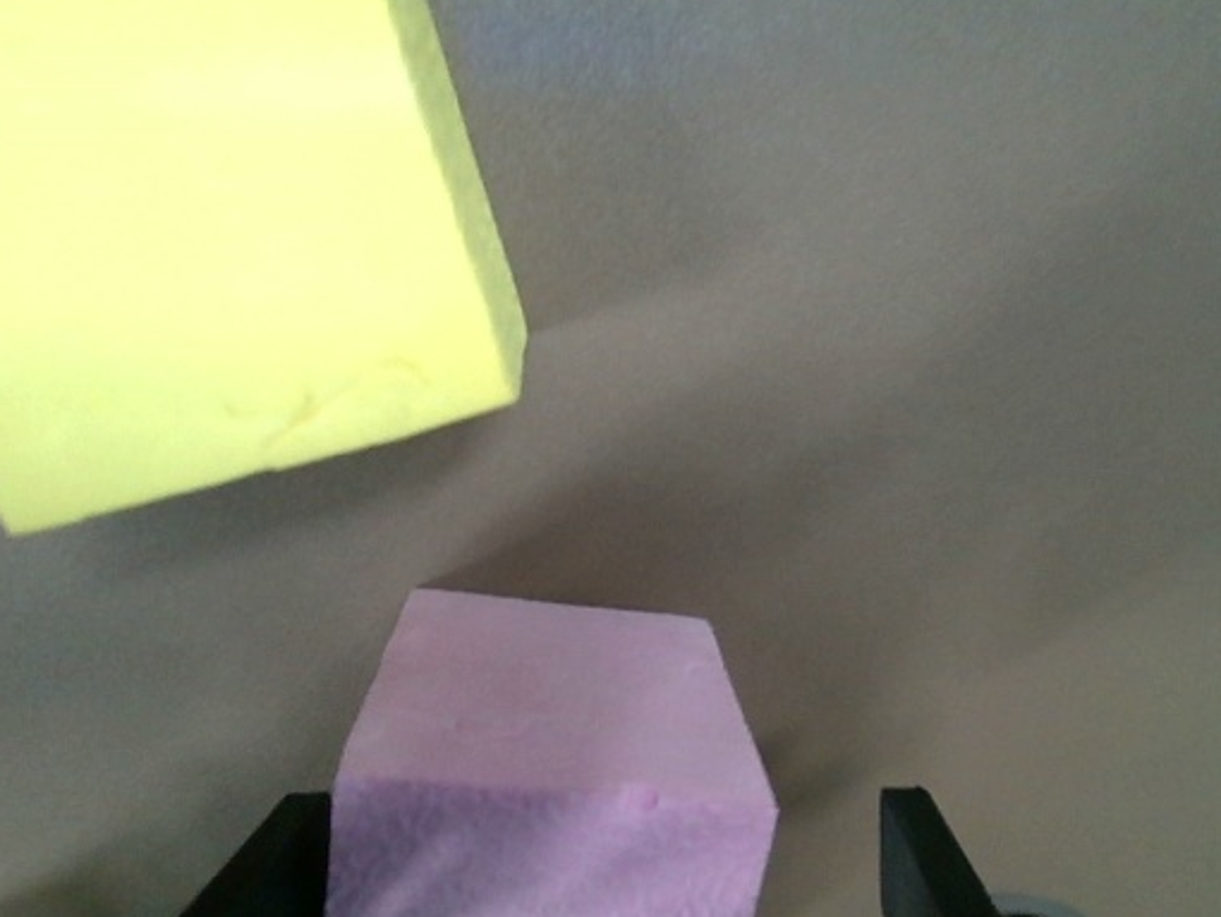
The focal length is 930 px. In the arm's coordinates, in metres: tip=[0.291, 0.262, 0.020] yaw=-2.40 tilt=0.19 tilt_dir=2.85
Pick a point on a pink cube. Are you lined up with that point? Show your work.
Pink cube: pixel (547, 848)
Going straight down, the gripper lands at: (609, 805)
Gap right in the picture ≈ -0.009 m
Gap up in the picture ≈ 0.017 m (as if seen from straight overhead; perspective puts the point's pixel below the landing spot)
Picture right, in the arm's axes = (cos(yaw), sin(yaw)) = (cos(-2.40), sin(-2.40)) = (-0.737, -0.675)
Picture up, in the arm's axes = (-sin(yaw), cos(yaw)) = (0.675, -0.737)
Move = gap right * picture right + gap up * picture up = -0.009 * (-0.737, -0.675) + 0.017 * (0.675, -0.737) = (0.018, -0.006) m
Goal = tip + move = (0.291, 0.262) + (0.018, -0.006) = (0.309, 0.256) m
Length of the move = sqrt(0.018^2 + (-0.006)^2) = 0.019 m
Lined up (within 0.02 m)? 0.019 < 0.02, so yes
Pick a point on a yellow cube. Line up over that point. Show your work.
Yellow cube: pixel (199, 202)
Going straight down, the gripper lands at: (609, 805)
Gap right in the picture ≈ -0.043 m
Gap up in the picture ≈ 0.102 m
Picture right, in the arm's axes = (cos(yaw), sin(yaw)) = (cos(-2.40), sin(-2.40)) = (-0.737, -0.675)
Picture up, in the arm's axes = (-sin(yaw), cos(yaw)) = (0.675, -0.737)
Move = gap right * picture right + gap up * picture up = -0.043 * (-0.737, -0.675) + 0.102 * (0.675, -0.737) = (0.101, -0.046) m
Goal = tip + move = (0.291, 0.262) + (0.101, -0.046) = (0.392, 0.216) m
Length of the move = sqrt(0.101^2 + (-0.046)^2) = 0.111 m
Lined up before moving (within 0.02 m)? 0.111 >= 0.02, so no
